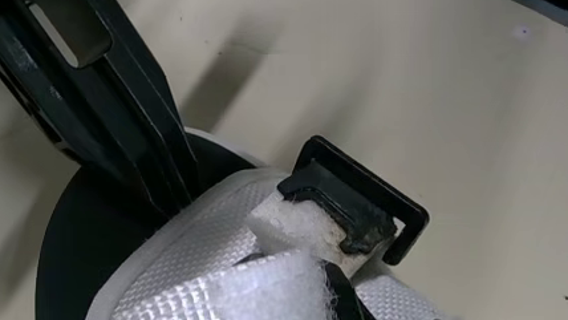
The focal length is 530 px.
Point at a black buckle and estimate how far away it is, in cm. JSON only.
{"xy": [360, 201], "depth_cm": 10.3}
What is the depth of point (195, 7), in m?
0.171
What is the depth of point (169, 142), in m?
0.123
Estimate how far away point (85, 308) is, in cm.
14.6
